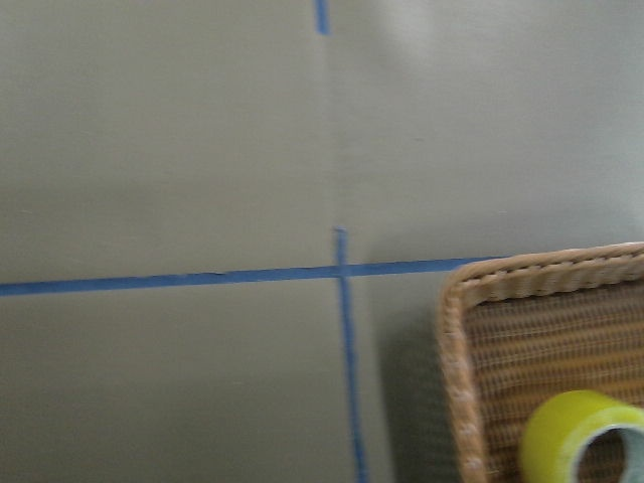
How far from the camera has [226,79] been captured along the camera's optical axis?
399mm

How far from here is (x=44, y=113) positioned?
1.270ft

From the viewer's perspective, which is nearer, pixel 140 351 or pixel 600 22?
pixel 140 351

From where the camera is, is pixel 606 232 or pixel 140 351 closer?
pixel 140 351

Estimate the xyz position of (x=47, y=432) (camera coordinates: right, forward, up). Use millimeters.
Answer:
(-218, 370, -149)

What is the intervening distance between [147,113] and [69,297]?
0.538ft

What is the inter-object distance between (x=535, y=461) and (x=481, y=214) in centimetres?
20.0

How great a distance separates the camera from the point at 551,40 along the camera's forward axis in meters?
0.420

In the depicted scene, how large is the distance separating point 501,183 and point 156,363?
328 millimetres

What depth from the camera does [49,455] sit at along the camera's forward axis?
369 mm

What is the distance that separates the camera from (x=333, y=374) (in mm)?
384

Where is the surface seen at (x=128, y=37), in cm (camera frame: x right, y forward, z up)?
(-16.5, 39.6, 17.5)

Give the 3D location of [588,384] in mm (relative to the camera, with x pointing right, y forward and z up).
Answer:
(224, 393, -119)

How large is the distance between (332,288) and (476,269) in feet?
0.387

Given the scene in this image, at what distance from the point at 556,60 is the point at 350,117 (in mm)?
195

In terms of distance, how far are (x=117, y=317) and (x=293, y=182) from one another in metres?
0.181

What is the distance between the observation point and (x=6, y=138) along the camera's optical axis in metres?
0.384

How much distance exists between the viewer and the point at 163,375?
1.243ft

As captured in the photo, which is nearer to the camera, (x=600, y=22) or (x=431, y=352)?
(x=431, y=352)

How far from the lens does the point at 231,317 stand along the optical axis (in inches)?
15.17

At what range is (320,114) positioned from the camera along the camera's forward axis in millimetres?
402
